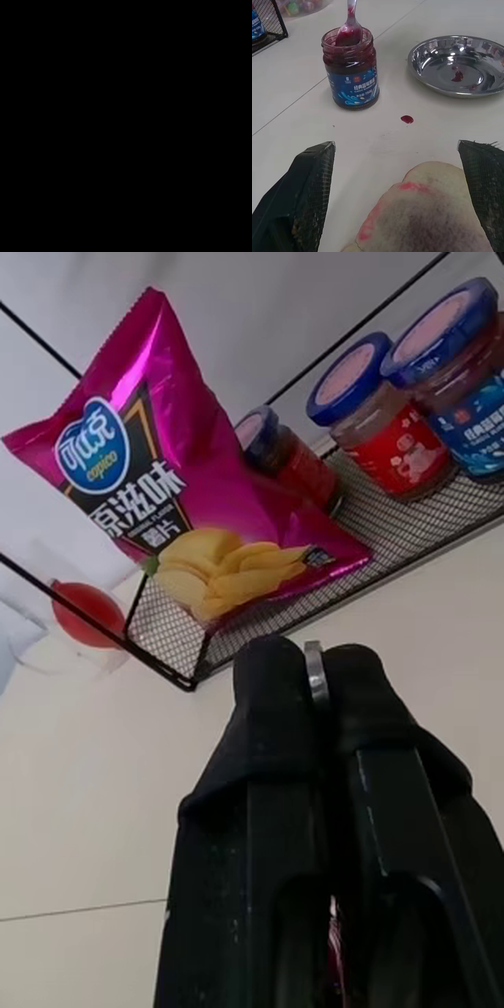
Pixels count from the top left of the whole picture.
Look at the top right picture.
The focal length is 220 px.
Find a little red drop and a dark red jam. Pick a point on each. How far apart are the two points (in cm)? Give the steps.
Little red drop: at (407, 118), depth ≈ 25.2 cm
Dark red jam: at (350, 69), depth ≈ 22.3 cm
Offset in the image plane ≈ 7.9 cm
Depth offset = 25.2 − 22.3 = 2.9 cm
Straight-line distance = √(offset in the image plane² + depth offset²) = √(7.9² + 2.9²) = 8.4 cm
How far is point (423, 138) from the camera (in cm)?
23.1
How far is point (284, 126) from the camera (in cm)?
26.0
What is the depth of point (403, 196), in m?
0.172
